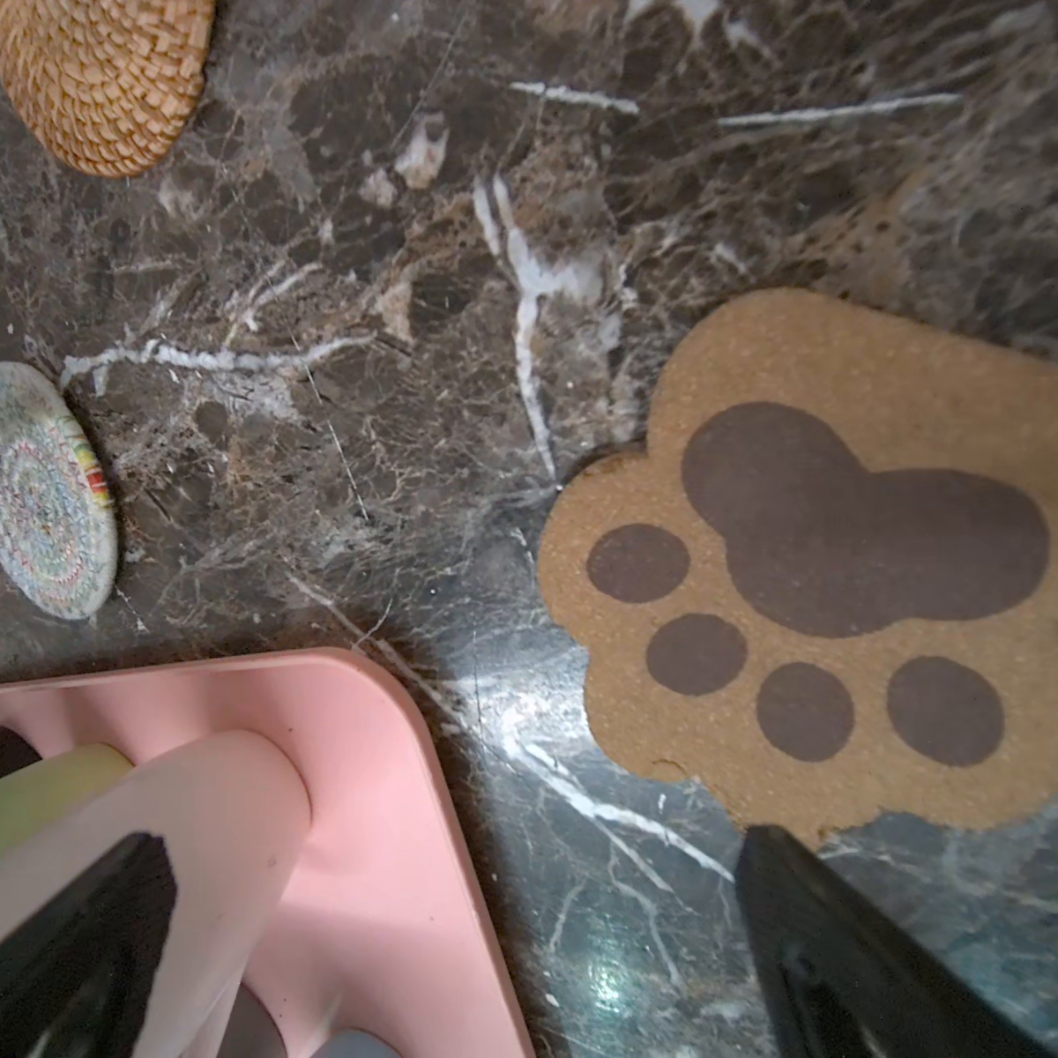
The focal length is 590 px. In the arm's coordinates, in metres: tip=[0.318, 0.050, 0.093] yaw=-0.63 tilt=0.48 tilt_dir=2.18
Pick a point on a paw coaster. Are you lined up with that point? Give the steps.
Paw coaster: pixel (817, 582)
Spot straight below the gripper: (583, 642)
Offset right in the picture: about 0.051 m
Offset up in the picture: about 0.026 m
Picture right, in the arm's axes = (cos(yaw), sin(yaw)) = (cos(-0.63), sin(-0.63)) = (0.808, -0.589)
Picture up, in the arm's axes = (-sin(yaw), cos(yaw)) = (0.589, 0.808)
Move = offset right * picture right + offset up * picture up = 0.051 * (0.808, -0.589) + 0.026 * (0.589, 0.808) = (0.057, -0.009) m
New position = tip + move = (0.318, 0.050) + (0.057, -0.009) = (0.375, 0.041) m
Length of the move = sqrt(0.057^2 + (-0.009)^2) = 0.058 m
Lined up (within 0.02 m)? 0.058 >= 0.02, so no
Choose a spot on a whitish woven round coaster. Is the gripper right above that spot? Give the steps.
Whitish woven round coaster: pixel (40, 501)
Spot straight below the gripper: (583, 642)
Offset right in the picture: about -0.241 m
Offset up in the picture: about 0.006 m
Picture right, in the arm's axes = (cos(yaw), sin(yaw)) = (cos(-0.63), sin(-0.63)) = (0.808, -0.589)
Picture up, in the arm's axes = (-sin(yaw), cos(yaw)) = (0.589, 0.808)
Move = offset right * picture right + offset up * picture up = -0.241 * (0.808, -0.589) + 0.006 * (0.589, 0.808) = (-0.191, 0.147) m
New position = tip + move = (0.318, 0.050) + (-0.191, 0.147) = (0.127, 0.197) m
Length of the move = sqrt((-0.191)^2 + 0.147^2) = 0.241 m
Lined up (within 0.02 m)? 0.241 >= 0.02, so no
